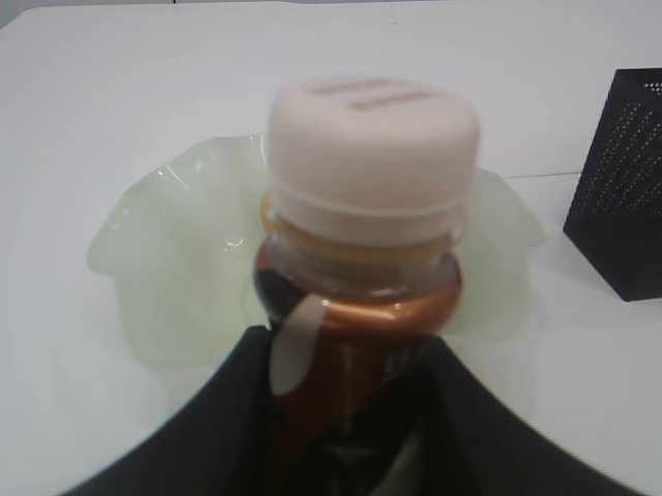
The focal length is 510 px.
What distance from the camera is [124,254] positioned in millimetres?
249

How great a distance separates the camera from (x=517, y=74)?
0.59 metres

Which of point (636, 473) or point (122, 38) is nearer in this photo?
point (636, 473)

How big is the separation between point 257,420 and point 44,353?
8.57 inches

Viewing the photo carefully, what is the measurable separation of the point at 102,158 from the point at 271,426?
0.40m

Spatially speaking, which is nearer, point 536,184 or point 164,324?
point 164,324

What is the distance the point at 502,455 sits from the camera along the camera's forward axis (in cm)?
7.0

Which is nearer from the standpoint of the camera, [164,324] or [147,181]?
[164,324]

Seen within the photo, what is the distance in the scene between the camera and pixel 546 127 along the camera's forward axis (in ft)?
1.59

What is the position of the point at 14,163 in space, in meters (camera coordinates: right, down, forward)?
(-0.268, -0.057, 0.434)

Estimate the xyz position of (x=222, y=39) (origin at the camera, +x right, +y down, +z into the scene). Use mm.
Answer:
(-152, -269, 719)

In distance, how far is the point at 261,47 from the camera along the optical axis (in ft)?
2.27

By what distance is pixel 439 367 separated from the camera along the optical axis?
0.316ft

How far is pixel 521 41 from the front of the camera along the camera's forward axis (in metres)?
0.69

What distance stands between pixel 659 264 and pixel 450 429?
255 mm

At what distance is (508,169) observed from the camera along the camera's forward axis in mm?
422

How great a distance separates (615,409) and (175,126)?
0.42 m
